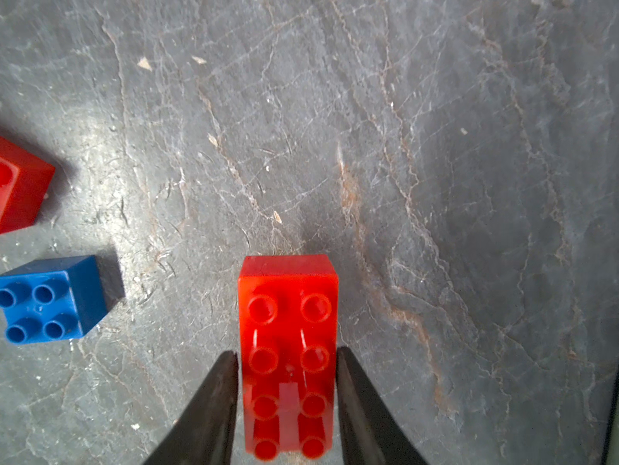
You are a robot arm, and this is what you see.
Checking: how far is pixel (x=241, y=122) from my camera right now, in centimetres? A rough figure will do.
12 cm
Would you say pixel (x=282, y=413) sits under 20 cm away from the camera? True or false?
true
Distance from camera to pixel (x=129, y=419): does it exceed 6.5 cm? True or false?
true
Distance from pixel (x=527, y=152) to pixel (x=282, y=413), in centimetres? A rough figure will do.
17 cm
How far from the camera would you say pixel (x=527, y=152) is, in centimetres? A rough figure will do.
15 cm
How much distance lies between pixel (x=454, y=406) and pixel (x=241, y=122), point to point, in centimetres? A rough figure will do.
21 cm
